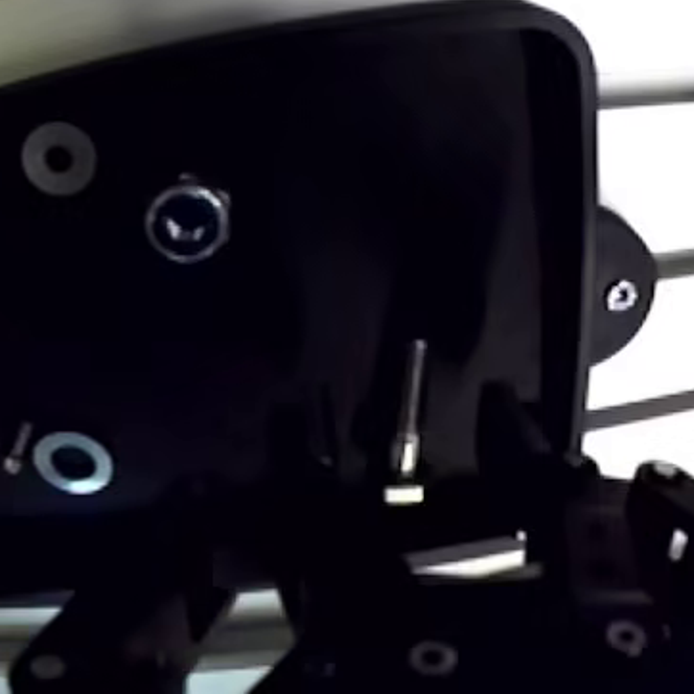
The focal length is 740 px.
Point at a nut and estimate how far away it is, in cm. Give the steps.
Position in the image: (186, 221)
Edges: (147, 210), (227, 236)
Span in pixels = √((227 - 147)² + (236 - 210)²) = 84 px
True span ≈ 1.8 cm
Depth = focal length · true span / span in pixels = 740 · 1.8 / 84 = 15.9 cm
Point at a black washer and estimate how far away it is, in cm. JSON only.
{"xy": [56, 160], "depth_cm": 15.7}
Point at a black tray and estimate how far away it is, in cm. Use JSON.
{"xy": [294, 186], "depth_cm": 16.0}
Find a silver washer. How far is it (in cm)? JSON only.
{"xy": [73, 461], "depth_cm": 20.1}
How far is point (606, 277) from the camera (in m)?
0.170
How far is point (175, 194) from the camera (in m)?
0.152
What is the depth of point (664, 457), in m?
0.216
